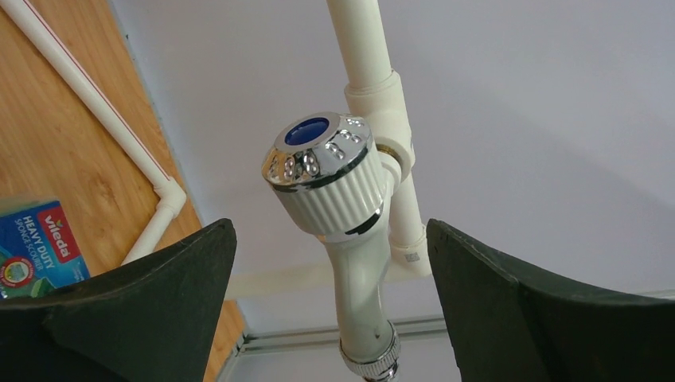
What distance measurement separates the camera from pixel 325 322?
0.694 meters

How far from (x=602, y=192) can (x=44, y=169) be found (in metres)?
0.748

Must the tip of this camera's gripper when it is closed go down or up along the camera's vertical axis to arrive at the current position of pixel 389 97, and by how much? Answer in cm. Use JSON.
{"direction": "up", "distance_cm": 7.0}

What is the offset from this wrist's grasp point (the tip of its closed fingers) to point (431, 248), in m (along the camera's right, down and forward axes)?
(0.050, 0.009, 0.005)

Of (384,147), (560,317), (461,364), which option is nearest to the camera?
(560,317)

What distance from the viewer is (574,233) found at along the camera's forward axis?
54.4 cm

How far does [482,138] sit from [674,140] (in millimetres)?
255

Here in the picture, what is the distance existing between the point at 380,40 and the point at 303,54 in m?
0.364

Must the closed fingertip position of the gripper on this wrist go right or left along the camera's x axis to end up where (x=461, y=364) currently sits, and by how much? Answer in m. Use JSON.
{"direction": "right", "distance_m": 0.050}

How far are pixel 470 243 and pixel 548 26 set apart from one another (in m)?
0.481

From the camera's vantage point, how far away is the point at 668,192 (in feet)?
1.637

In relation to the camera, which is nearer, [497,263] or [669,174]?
[497,263]

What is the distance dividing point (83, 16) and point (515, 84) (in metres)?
0.614

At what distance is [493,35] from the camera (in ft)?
1.544

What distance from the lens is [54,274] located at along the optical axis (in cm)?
30.6

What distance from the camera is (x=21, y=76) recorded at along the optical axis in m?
0.375

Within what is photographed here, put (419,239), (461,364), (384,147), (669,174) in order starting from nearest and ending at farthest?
(461,364) → (384,147) → (419,239) → (669,174)

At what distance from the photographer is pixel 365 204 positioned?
0.372 feet

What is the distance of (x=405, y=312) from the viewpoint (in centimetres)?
65.1

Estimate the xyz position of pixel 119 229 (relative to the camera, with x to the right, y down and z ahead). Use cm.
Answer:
(-28.9, 5.5, 45.5)

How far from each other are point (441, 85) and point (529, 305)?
1.570 feet

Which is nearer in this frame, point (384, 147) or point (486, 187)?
point (384, 147)

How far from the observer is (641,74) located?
455 millimetres

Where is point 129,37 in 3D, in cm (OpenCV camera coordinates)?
(-33.5, -24.8, 55.3)

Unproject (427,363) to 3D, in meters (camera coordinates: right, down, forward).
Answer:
(0.161, 0.299, 0.582)

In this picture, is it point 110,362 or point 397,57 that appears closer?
point 110,362

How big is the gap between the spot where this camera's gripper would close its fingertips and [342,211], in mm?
41
